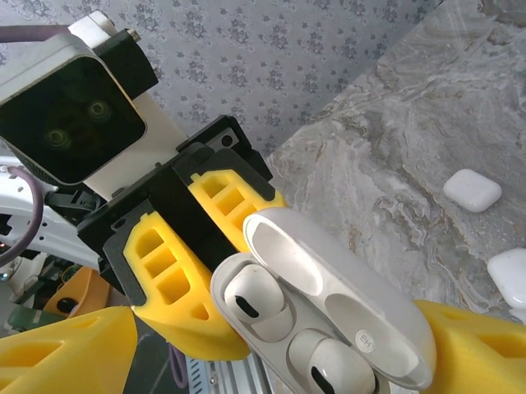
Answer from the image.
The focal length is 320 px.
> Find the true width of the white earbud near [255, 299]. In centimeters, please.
1.4 centimeters
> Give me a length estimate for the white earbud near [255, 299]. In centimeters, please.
2.2 centimeters
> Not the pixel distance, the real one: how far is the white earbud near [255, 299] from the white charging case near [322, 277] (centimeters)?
2.0 centimeters
